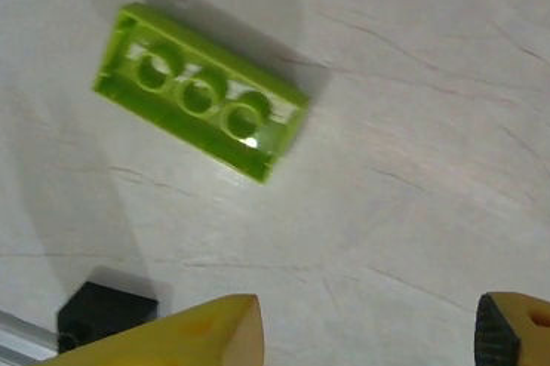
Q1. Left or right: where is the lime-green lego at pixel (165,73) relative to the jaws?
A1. left

